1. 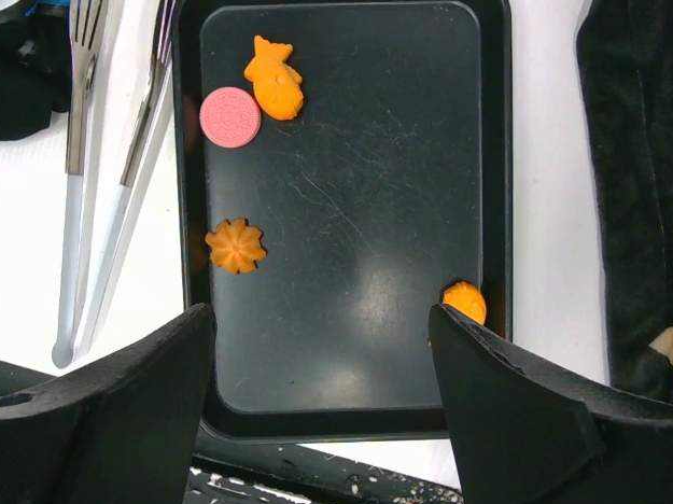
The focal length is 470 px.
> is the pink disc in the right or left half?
Left
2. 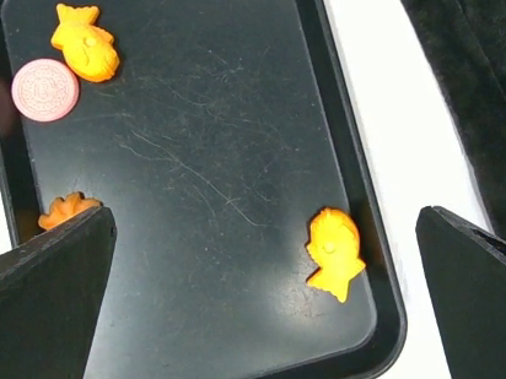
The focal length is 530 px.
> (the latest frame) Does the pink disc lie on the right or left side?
Left
